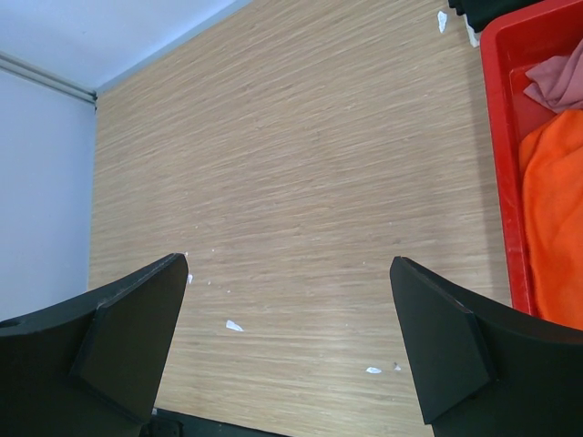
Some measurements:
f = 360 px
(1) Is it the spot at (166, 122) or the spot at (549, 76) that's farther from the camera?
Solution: It's the spot at (166, 122).
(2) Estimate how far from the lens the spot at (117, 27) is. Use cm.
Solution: The depth is 71.8 cm.
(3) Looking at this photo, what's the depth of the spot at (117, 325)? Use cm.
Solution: Around 9.1 cm.
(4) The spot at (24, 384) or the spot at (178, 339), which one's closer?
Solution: It looks like the spot at (24, 384) is nearer.
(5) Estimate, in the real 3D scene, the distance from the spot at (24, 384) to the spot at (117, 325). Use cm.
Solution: approx 3.0 cm
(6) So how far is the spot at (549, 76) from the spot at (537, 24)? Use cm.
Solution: My estimate is 5.8 cm.
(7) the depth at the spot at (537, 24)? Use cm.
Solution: Maybe 31.7 cm.
